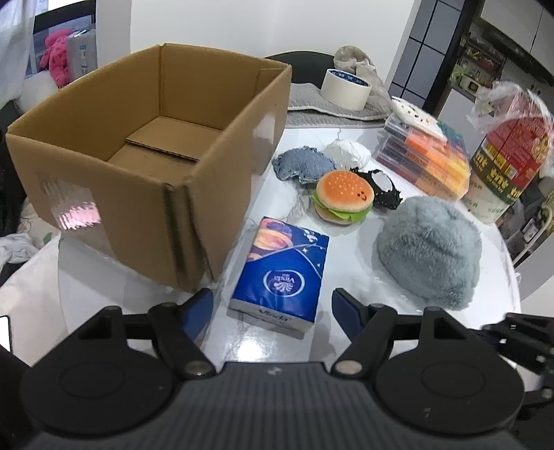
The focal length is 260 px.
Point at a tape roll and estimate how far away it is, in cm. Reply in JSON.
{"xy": [343, 89], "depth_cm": 36.8}
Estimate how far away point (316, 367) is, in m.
0.059
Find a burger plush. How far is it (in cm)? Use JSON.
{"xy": [341, 197], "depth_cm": 20.4}
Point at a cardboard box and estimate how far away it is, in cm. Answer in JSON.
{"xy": [145, 158], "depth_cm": 22.5}
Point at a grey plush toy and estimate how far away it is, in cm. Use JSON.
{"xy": [428, 245], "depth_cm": 15.3}
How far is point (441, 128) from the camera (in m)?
0.323
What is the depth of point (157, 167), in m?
0.220
